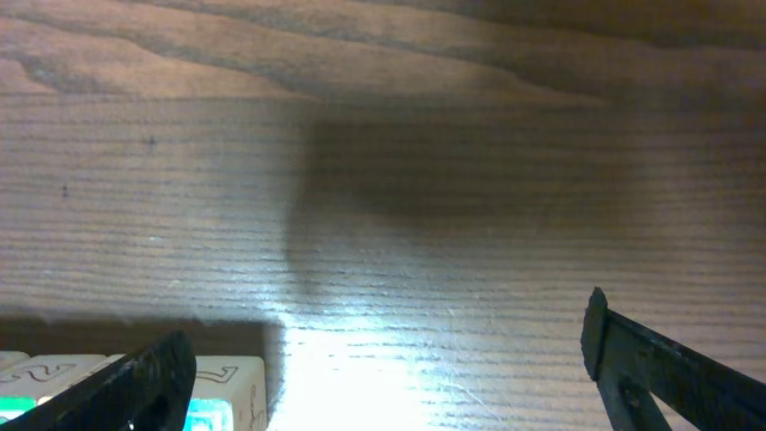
The lateral and vertical move bringing the gripper in line with the block @ <228, 406> is 1.8 in to the left and 1.2 in down.
